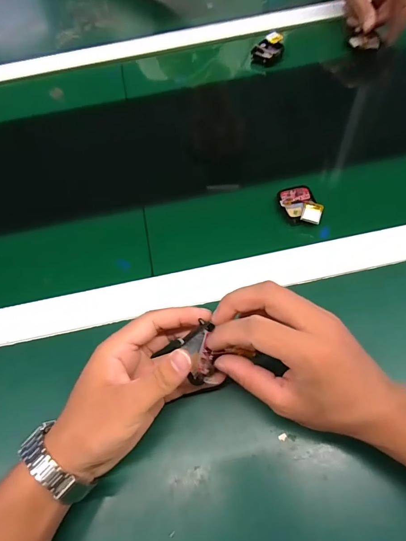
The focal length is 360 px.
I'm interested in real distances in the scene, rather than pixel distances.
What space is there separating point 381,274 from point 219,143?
0.823m

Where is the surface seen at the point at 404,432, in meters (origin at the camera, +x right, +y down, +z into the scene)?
(0.131, 0.105, 0.223)

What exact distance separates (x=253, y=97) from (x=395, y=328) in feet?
2.840

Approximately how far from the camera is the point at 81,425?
0.727 ft

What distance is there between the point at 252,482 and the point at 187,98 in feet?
3.434

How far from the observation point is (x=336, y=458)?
0.882ft

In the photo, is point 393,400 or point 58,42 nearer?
point 393,400

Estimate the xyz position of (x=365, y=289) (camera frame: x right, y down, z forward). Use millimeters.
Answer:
(158, 19, 346)

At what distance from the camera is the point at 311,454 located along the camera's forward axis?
0.273 metres

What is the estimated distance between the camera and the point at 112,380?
0.805ft

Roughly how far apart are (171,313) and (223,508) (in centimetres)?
15.9

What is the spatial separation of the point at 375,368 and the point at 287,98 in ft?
3.040

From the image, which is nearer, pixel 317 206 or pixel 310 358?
pixel 310 358

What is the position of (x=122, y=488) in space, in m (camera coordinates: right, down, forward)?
(-0.062, 0.170, 0.267)

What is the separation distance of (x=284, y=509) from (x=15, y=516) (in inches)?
7.46

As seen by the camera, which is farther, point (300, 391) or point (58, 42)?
point (58, 42)

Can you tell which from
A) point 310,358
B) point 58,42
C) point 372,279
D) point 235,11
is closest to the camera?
point 310,358

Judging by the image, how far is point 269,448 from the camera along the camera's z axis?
0.278 metres

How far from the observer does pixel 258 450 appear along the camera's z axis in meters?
0.278

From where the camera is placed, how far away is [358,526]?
250 mm

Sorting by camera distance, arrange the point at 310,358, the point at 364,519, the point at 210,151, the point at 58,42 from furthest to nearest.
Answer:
the point at 210,151
the point at 58,42
the point at 364,519
the point at 310,358

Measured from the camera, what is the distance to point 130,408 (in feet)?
0.746

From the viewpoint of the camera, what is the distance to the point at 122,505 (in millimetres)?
263
